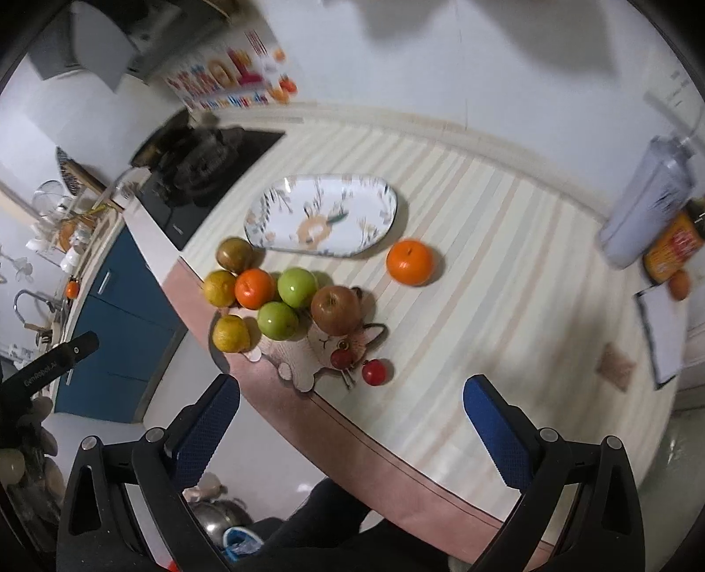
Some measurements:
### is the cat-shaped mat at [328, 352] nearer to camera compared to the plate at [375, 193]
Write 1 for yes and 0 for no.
1

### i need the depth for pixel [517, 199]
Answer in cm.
36.4 cm

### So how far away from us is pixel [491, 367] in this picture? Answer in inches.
11.7 in

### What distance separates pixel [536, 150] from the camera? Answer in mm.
320 mm

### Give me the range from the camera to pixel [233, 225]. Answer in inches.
20.5 in

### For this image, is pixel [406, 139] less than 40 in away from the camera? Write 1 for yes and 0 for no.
1

